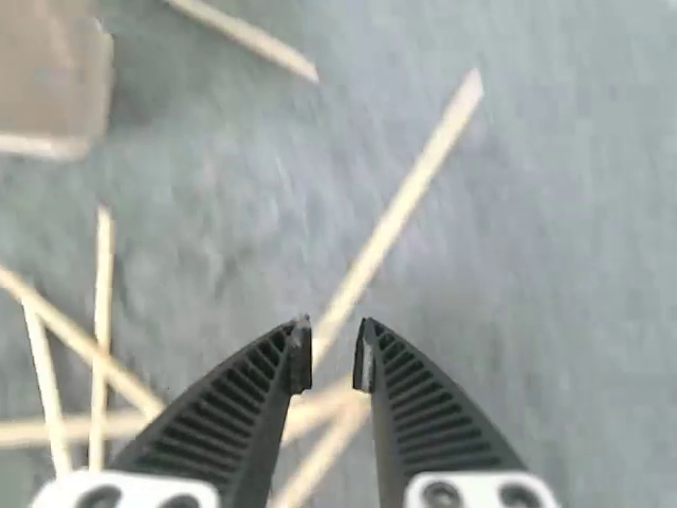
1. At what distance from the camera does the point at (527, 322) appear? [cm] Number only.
24.6
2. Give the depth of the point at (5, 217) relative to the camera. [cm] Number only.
20.4
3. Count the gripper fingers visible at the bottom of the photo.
Two fingers
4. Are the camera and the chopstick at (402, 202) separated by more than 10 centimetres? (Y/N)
Y
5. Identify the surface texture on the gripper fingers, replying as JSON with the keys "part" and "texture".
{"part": "gripper fingers", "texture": "ridged"}
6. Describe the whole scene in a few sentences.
Several thin, pale wooden sticks lie scattered on a mottled grey surface, some of them crossing each other. A blurry tan object with a paler lower edge sits in the top left corner. Black gripper fingers reach in from the bottom, over some of the sticks.
